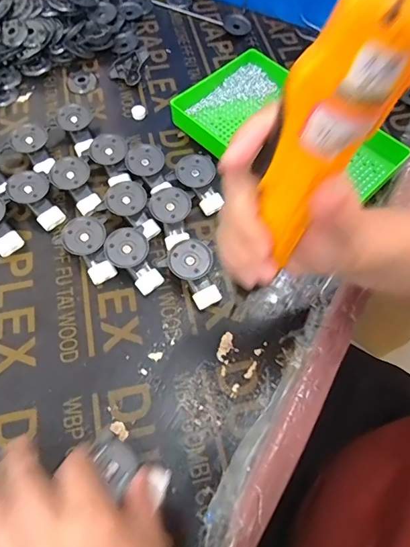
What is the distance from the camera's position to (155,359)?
381mm

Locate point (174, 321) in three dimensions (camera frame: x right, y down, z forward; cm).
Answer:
(-3.0, 4.6, 39.7)

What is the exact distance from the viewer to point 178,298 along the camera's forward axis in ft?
1.34

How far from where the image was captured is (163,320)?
39.7cm

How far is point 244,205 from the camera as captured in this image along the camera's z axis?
223 mm

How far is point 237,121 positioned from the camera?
49.8 cm

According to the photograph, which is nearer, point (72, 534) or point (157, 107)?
point (72, 534)

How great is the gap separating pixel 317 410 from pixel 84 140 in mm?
388

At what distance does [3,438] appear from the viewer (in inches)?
13.66

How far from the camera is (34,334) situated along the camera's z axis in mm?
387

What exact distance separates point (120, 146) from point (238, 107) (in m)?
0.16

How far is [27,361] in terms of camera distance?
1.233ft

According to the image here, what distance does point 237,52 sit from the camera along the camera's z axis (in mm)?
576

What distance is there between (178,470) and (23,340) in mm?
183

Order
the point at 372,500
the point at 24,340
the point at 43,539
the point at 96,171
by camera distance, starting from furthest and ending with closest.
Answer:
1. the point at 96,171
2. the point at 24,340
3. the point at 372,500
4. the point at 43,539

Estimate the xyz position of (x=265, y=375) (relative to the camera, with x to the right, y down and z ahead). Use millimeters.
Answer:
(55, 93, 378)

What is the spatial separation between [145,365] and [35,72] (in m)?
0.42

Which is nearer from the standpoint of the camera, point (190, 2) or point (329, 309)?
point (329, 309)

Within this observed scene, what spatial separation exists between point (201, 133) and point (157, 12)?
292 mm

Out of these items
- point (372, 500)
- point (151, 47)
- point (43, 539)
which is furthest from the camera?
point (151, 47)

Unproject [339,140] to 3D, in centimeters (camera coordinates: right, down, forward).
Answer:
(5.9, -5.8, 17.5)

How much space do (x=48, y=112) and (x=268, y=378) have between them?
1.392 ft

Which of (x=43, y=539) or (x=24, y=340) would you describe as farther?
(x=24, y=340)
